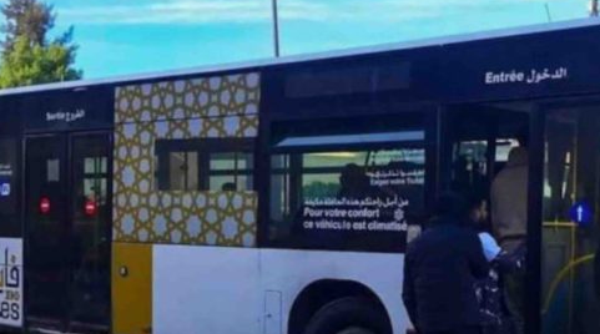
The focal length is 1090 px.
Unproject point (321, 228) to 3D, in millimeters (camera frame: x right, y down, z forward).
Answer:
(158, 459, 8082)

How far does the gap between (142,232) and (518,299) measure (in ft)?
12.0

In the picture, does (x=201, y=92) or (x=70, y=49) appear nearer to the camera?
(x=201, y=92)

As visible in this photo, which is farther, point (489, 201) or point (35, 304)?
point (35, 304)

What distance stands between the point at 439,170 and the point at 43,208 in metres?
4.50

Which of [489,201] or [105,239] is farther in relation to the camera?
[105,239]

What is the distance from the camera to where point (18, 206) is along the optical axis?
10592 millimetres

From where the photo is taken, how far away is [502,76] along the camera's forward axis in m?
7.14

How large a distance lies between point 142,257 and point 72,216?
1.06 metres

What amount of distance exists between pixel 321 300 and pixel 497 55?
234 centimetres

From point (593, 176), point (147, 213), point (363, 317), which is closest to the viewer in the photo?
point (593, 176)

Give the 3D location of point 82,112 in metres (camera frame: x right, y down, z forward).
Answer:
(-1.96, -0.49, 9.98)

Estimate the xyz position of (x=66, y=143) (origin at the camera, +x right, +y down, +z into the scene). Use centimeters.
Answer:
(-214, -21, 1017)

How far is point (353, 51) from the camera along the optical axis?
805cm

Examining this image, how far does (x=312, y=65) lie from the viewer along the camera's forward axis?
8.27 metres

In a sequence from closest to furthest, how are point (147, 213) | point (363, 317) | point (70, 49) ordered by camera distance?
point (363, 317), point (147, 213), point (70, 49)

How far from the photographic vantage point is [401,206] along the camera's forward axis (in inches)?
298

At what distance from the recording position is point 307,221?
8.19 meters

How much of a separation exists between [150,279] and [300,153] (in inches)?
76.5

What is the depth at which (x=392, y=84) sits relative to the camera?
25.5 ft

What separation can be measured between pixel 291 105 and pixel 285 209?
2.63ft

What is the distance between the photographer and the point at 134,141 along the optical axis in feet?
31.1

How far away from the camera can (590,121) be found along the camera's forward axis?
6645 millimetres
